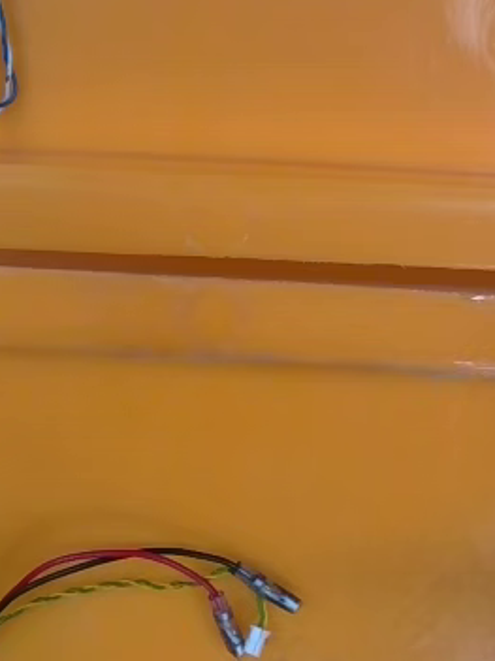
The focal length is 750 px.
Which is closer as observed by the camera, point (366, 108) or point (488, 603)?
point (366, 108)

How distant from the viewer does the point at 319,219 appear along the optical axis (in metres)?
0.136

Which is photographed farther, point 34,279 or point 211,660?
point 211,660

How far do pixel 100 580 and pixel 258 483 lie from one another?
0.185 ft

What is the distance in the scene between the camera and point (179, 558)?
0.706ft

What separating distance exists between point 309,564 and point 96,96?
14.3cm

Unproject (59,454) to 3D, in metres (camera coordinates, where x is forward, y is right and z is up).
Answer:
(0.208, -0.054, -0.036)

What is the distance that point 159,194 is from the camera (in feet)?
0.441

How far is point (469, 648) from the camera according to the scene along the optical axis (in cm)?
22.5

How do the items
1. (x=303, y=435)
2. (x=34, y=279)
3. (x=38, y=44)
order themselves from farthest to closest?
(x=303, y=435) → (x=38, y=44) → (x=34, y=279)

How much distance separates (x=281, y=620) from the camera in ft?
0.724

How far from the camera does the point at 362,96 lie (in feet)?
0.644

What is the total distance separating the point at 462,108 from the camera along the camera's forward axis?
0.198 m

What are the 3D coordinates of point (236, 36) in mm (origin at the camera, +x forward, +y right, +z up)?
(192, -3, 72)

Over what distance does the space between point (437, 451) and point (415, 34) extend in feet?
0.364

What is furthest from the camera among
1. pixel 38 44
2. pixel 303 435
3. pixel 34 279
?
pixel 303 435

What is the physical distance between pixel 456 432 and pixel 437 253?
90 mm

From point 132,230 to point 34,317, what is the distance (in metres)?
0.024

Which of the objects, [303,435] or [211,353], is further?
[303,435]

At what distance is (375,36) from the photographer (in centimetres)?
19.4

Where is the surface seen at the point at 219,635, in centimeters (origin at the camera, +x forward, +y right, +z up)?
(22.1, -0.9, -9.4)

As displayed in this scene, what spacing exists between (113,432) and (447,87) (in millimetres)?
127

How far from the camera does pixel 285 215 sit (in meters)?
0.136
